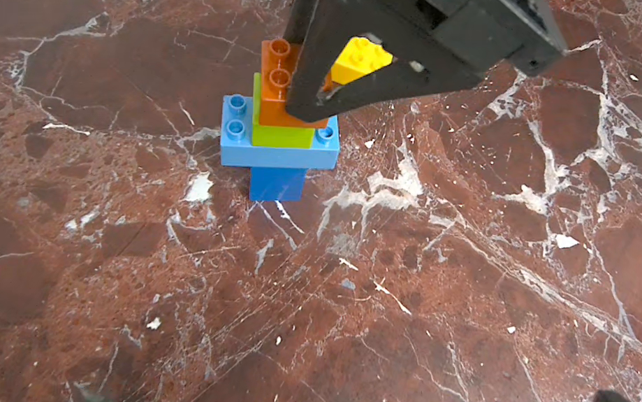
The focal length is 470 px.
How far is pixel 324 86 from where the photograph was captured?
200 millimetres

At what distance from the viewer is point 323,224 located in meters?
0.300

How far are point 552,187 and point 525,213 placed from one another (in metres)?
0.036

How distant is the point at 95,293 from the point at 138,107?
117mm

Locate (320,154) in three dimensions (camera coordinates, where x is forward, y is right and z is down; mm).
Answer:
(251, 0, -24)

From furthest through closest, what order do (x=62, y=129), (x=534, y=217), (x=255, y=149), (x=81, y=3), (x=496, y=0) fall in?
(x=81, y=3) > (x=534, y=217) > (x=62, y=129) > (x=255, y=149) > (x=496, y=0)

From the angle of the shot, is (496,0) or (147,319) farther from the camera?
(147,319)

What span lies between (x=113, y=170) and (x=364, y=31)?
0.686ft

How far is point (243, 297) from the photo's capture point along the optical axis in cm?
27.4

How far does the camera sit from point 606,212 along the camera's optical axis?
0.336m

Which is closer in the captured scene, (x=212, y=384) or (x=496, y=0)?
(x=496, y=0)

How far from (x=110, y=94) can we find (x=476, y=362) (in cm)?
28.0

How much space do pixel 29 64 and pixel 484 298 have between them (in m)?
0.329

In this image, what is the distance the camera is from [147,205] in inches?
11.39

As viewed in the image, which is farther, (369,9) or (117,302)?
(117,302)

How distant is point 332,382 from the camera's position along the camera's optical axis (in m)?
0.262

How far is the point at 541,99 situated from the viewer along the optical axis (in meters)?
0.378

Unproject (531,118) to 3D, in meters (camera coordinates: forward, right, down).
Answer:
(0.366, 0.171, -0.063)

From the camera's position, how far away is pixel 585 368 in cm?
28.3

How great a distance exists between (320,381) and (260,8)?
0.874ft

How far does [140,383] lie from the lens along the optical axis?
0.249m

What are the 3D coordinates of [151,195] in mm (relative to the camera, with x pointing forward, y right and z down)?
(293, -101, -5)

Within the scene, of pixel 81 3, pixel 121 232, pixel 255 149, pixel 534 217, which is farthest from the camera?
pixel 81 3
